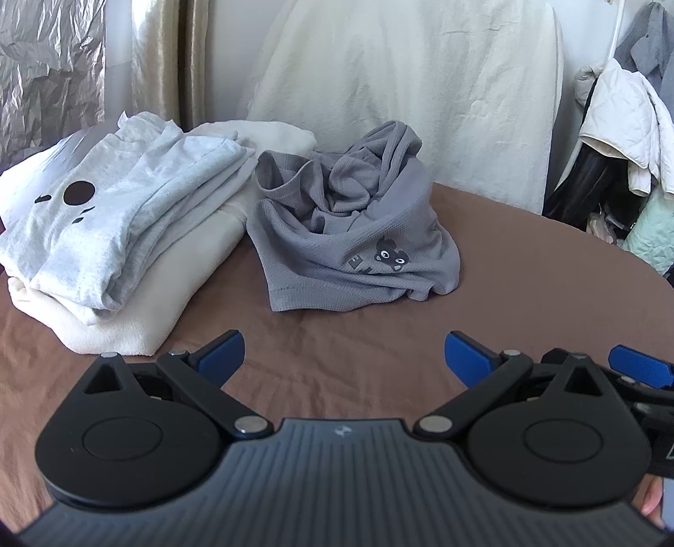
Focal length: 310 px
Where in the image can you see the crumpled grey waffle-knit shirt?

column 350, row 236

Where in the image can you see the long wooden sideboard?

No long wooden sideboard in view.

